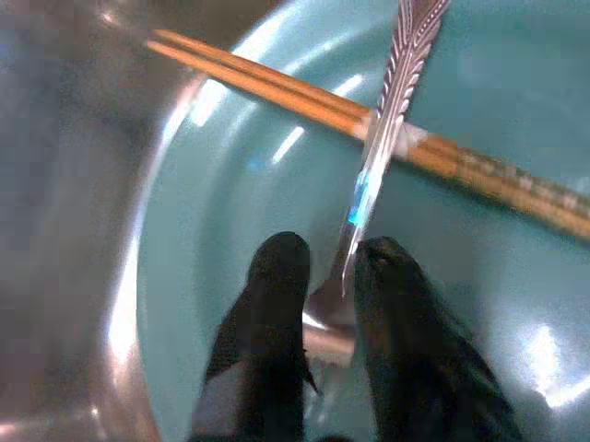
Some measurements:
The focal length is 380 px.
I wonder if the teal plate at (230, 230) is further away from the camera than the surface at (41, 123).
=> no
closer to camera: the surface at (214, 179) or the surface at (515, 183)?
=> It looks like the surface at (515, 183) is nearer.
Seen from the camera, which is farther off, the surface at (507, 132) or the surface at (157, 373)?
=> It would be the surface at (157, 373).
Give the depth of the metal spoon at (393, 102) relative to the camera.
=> The metal spoon at (393, 102) sits about 11.3 cm away.
